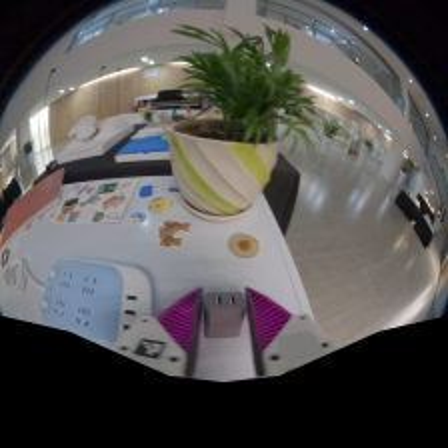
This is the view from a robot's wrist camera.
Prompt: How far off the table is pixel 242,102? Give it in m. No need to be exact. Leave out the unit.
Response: 0.20

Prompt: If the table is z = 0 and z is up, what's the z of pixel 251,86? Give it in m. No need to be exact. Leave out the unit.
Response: 0.23

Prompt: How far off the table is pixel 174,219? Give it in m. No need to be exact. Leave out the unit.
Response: 0.00

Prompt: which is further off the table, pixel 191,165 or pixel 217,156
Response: pixel 217,156

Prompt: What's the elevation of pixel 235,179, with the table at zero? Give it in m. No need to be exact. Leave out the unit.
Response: 0.10

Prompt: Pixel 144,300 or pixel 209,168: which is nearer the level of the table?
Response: pixel 144,300

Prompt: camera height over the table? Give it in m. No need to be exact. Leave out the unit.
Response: 0.21

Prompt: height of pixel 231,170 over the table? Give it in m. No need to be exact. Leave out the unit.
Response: 0.11

